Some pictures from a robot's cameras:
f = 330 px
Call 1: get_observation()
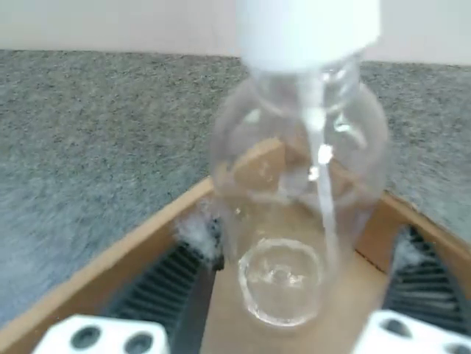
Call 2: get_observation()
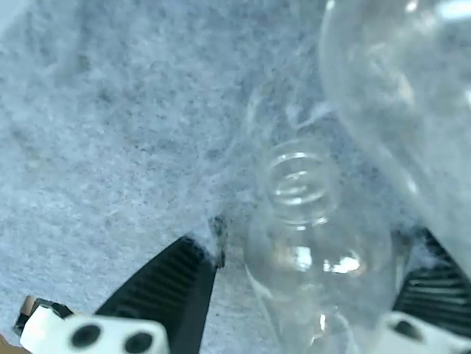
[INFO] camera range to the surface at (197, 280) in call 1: 0.101 metres
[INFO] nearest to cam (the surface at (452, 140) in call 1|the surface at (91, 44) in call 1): The surface at (452, 140) in call 1
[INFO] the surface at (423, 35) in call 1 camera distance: 0.211 metres
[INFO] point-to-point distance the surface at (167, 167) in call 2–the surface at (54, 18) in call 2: 0.056 metres
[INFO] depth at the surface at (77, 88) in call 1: 0.237 metres
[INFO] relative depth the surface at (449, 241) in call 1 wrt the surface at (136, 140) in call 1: -0.094 metres
